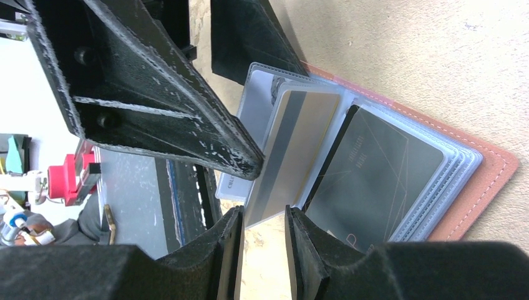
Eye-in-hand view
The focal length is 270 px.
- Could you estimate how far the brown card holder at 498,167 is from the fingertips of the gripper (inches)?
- 4.2 in
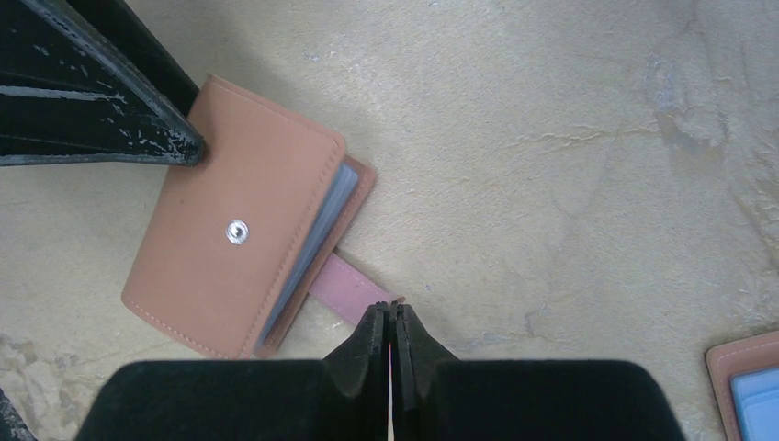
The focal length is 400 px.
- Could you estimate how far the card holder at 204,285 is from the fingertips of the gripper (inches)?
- 3.1 in
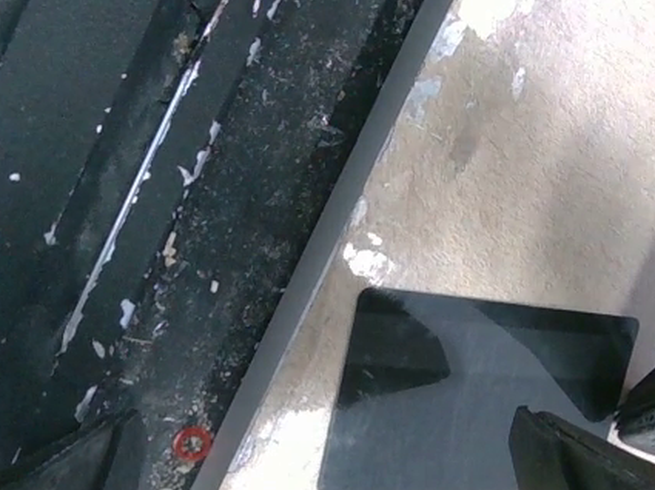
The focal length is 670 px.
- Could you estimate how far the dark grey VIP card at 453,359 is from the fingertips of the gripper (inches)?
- 1.5 in
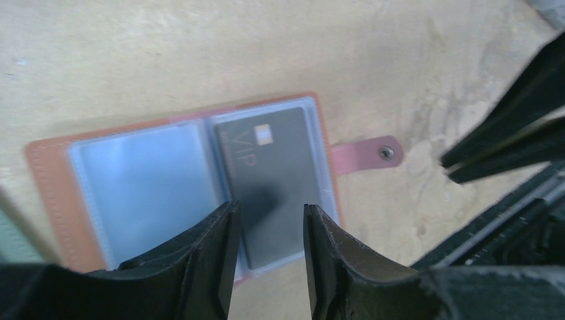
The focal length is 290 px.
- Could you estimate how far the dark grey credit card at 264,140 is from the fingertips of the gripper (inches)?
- 1.5 in
